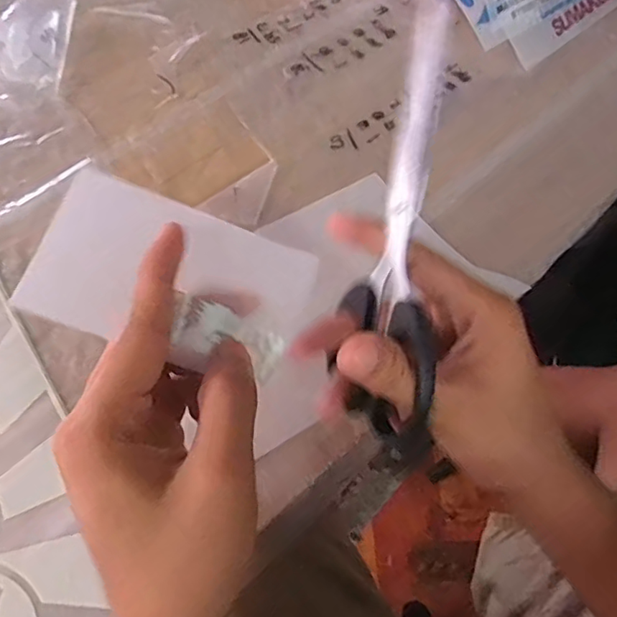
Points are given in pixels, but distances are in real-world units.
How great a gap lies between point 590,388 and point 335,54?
0.43 metres

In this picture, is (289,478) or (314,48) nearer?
(289,478)

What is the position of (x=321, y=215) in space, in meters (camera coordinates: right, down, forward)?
(0.009, -0.062, 0.375)

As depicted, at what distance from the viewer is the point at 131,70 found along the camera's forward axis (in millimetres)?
474

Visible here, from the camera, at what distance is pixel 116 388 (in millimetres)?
193

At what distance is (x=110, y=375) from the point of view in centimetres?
19.3

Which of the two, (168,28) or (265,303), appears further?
(168,28)

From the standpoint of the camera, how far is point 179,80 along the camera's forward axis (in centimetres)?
46.8

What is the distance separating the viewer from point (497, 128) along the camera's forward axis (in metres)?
0.45

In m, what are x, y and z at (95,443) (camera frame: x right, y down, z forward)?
(-0.070, 0.045, 0.183)

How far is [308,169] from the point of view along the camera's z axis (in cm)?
42.4

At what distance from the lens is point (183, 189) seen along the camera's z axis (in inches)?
16.19

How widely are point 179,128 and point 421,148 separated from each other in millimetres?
270

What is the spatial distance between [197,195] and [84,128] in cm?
11.7

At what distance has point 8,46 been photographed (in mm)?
465

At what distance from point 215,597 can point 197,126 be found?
1.164ft

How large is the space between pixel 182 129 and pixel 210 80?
0.06 m

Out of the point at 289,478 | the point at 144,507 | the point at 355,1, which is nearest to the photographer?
the point at 144,507

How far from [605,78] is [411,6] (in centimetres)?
18.4

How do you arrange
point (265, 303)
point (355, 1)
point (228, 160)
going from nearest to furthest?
point (265, 303)
point (228, 160)
point (355, 1)

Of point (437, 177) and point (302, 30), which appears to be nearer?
point (437, 177)

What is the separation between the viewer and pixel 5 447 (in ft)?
1.04

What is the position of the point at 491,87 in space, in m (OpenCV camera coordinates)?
(0.155, -0.187, 0.474)
